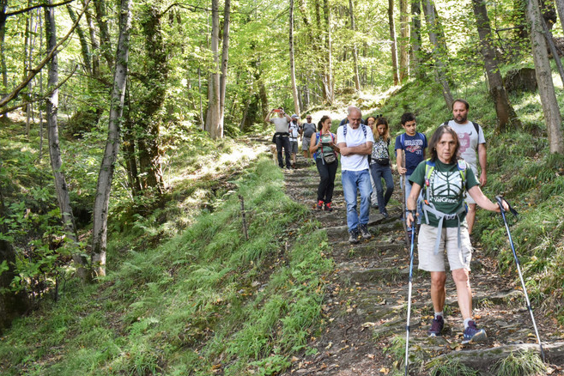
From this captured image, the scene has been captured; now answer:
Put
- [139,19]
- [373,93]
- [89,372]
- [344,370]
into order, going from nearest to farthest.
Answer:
[344,370], [89,372], [139,19], [373,93]

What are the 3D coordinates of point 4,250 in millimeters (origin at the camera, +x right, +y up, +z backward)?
(-5673, -1274, -8018)

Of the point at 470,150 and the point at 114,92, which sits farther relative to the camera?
the point at 114,92

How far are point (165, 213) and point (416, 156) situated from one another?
28.7 ft

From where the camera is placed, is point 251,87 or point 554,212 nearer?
point 554,212

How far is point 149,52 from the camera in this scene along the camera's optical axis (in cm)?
1239

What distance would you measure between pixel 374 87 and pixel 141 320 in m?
23.1

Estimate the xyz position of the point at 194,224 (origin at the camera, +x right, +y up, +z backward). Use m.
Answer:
(-2.42, -1.01, -10.78)

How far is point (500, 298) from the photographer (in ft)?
15.3

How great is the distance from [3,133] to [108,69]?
1140 centimetres

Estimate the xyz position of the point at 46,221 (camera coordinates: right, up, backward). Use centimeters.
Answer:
(-455, -66, -757)

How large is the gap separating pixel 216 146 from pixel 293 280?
11.3 metres

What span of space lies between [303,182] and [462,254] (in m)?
7.96

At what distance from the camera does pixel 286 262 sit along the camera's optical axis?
7.10 m

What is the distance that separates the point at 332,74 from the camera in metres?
22.8

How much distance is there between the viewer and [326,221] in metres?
7.97

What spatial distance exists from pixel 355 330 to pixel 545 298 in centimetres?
219

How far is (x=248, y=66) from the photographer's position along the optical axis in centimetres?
2463

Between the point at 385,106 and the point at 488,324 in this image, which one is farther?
the point at 385,106

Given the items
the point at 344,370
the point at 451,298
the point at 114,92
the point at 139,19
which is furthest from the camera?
the point at 139,19

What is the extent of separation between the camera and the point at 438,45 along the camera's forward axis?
29.3 feet

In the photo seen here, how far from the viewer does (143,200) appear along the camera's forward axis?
1200 centimetres

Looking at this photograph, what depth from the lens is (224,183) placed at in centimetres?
1356
